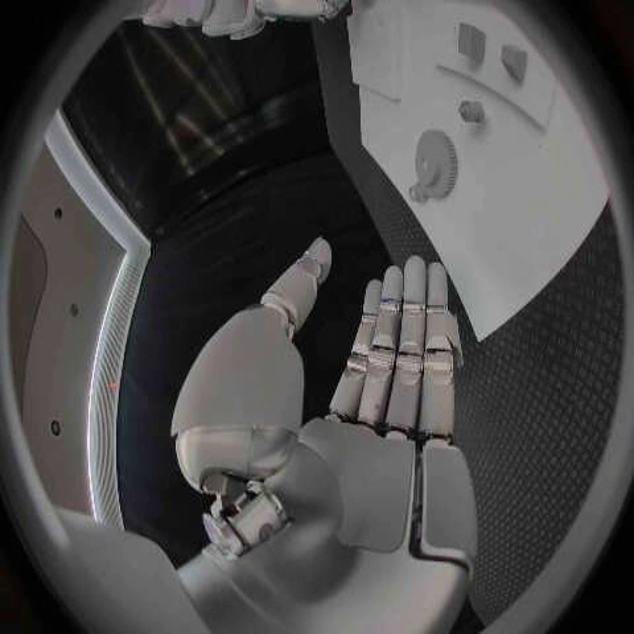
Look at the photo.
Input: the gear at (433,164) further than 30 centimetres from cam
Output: no
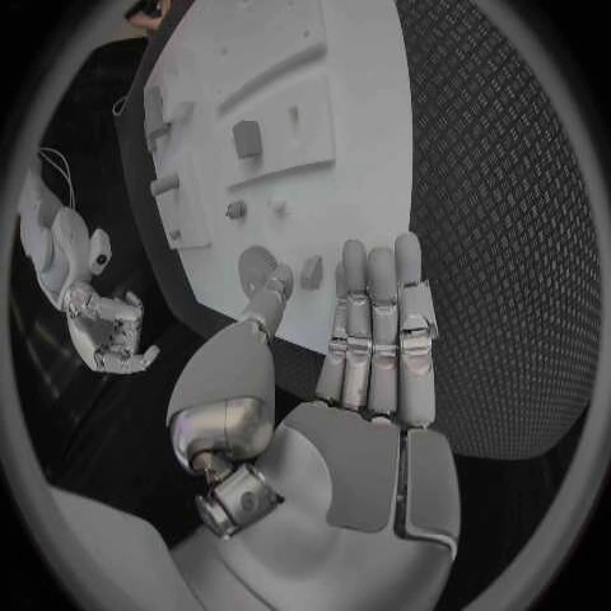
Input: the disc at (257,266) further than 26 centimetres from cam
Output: no
